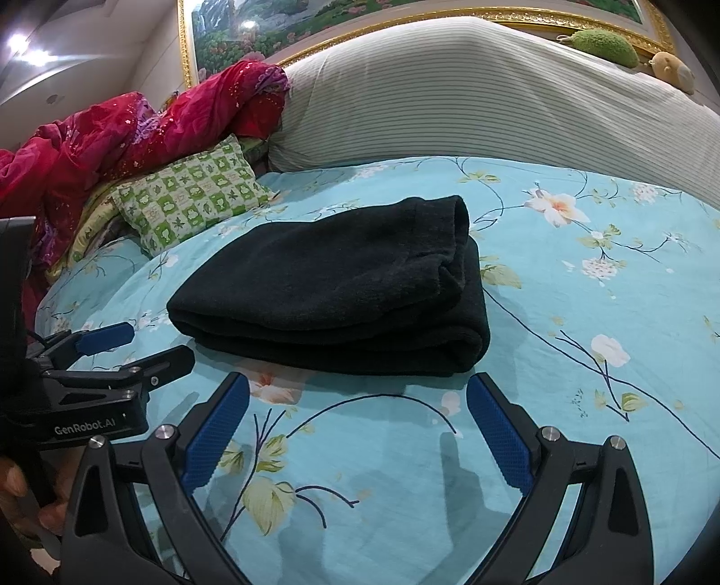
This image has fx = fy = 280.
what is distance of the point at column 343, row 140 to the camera 597 millimetres.
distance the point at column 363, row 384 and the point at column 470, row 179 401 millimetres.
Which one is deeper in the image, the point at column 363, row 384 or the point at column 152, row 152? The point at column 152, row 152.
